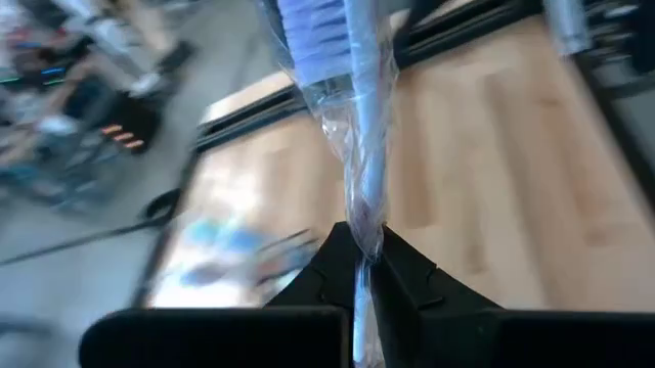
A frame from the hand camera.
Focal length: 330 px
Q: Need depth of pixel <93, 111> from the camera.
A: roughly 3.25 m
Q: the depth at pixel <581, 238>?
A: roughly 0.30 m
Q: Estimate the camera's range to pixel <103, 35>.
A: roughly 3.72 m
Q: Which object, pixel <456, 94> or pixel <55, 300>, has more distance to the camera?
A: pixel <55, 300>
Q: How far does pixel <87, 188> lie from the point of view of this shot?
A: roughly 3.36 m
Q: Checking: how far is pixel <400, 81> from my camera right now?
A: roughly 0.56 m
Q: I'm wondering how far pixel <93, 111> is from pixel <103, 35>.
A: roughly 1.11 m
